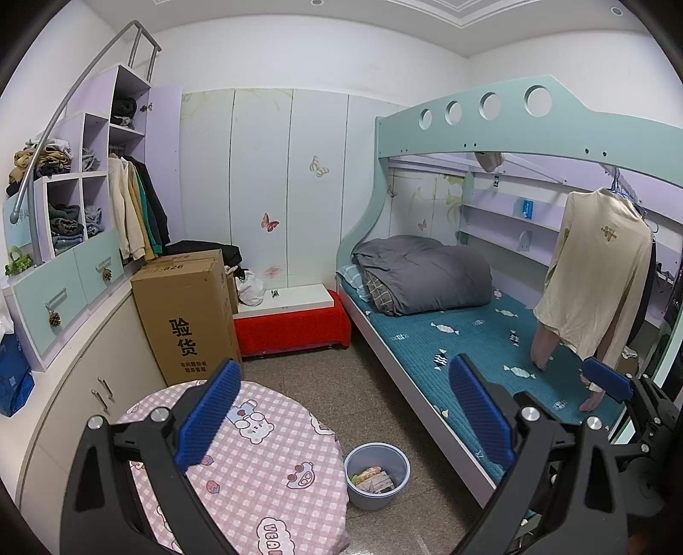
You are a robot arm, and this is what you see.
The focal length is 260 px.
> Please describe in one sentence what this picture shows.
The picture shows a small bedroom with a bunk bed on the right, shelves of clothes and a large box on the left, and a round surface with a pink checked cover beside a bin in the foreground, with dark gripper parts at the lower edge.
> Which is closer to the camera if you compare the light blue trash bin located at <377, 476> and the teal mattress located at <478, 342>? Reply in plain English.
It's the light blue trash bin.
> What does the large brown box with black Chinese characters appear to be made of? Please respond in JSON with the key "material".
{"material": "cardboard"}
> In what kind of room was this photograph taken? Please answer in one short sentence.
The photograph was taken in a bedroom.
